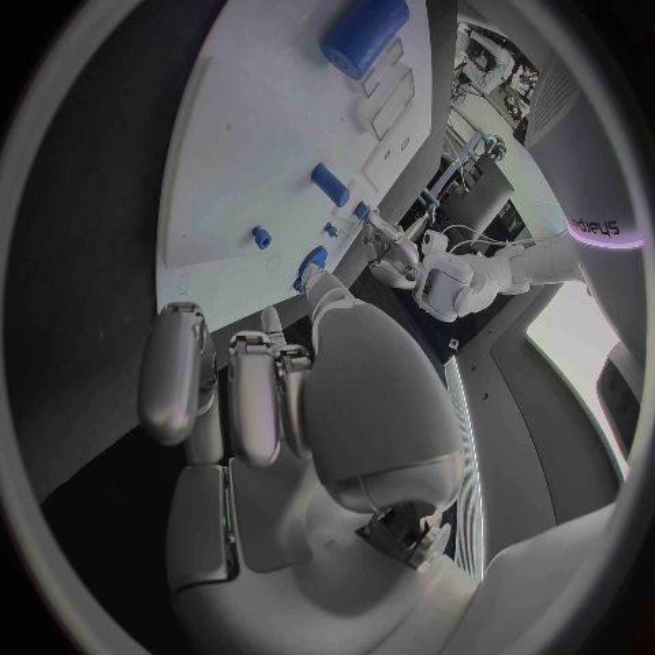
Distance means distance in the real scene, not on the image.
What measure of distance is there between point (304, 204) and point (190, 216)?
11.8 cm

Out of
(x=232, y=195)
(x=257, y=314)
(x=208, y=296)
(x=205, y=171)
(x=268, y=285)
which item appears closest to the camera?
(x=205, y=171)

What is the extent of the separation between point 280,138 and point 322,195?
0.097 metres

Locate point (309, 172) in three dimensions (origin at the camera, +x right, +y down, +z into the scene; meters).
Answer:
(-0.012, -0.110, 0.142)

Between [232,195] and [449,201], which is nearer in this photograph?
[232,195]

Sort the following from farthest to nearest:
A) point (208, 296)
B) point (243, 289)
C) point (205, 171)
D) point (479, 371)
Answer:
point (479, 371), point (243, 289), point (208, 296), point (205, 171)

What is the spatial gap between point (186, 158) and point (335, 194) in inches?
4.52

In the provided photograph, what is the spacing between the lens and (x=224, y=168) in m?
0.085

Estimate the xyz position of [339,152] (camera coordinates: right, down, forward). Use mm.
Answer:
(17, -142, 154)

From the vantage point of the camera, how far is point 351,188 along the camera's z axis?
0.227 metres

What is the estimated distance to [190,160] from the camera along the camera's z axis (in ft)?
0.213

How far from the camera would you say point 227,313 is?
0.218 m

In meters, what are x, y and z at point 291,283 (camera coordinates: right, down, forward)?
(-0.055, -0.061, 0.313)

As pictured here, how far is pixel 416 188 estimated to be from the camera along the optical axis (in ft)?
1.660

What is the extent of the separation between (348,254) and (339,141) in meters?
0.330

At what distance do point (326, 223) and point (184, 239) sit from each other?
0.208 metres

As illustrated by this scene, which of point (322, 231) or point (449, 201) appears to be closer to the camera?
point (322, 231)

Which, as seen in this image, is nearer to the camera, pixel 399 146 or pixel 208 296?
pixel 208 296

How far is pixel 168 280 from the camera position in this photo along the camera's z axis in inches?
4.51

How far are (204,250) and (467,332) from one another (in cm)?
297.1

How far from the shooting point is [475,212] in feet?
3.351

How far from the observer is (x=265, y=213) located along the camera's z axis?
140 millimetres

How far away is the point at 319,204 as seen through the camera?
20.1 cm
